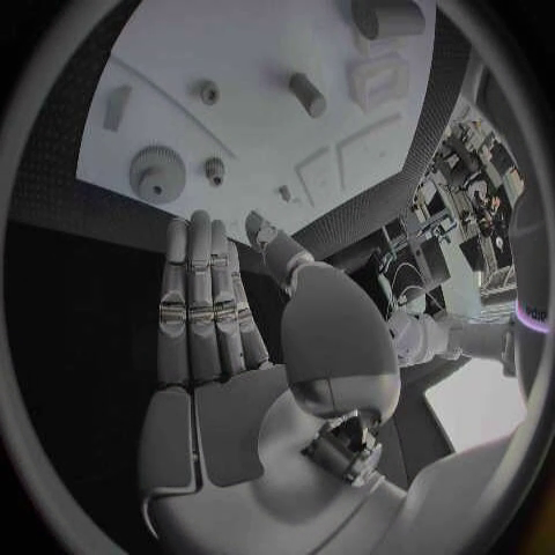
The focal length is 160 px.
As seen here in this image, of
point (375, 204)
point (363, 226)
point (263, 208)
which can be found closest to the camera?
point (263, 208)

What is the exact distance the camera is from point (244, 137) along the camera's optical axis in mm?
130

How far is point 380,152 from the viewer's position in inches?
7.59

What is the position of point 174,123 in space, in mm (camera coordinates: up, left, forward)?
(107, 86, 93)

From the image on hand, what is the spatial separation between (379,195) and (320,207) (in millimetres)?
202

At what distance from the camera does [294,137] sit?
0.150m

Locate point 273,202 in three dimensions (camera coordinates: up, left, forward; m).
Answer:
(0.100, 0.000, 0.251)

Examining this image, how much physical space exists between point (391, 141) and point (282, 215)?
0.227m

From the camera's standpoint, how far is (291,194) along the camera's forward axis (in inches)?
9.73

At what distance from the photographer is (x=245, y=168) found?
17.1cm

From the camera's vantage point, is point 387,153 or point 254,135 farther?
point 387,153

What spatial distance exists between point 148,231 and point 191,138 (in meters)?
0.144

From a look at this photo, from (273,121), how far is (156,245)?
237 millimetres

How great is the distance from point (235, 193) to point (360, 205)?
335 mm

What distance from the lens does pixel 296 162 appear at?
18.8 centimetres

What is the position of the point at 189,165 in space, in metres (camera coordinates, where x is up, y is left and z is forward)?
(0.096, 0.091, 0.137)

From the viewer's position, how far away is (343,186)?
26.2 centimetres

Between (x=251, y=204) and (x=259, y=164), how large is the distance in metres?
0.065

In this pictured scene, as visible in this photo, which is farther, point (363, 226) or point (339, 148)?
point (363, 226)

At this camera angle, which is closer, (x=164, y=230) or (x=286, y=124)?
(x=286, y=124)

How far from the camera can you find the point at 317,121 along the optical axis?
0.138 m

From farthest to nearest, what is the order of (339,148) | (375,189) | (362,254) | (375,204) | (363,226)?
(362,254) > (363,226) > (375,204) > (375,189) > (339,148)

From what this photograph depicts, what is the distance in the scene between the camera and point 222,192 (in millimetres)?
191
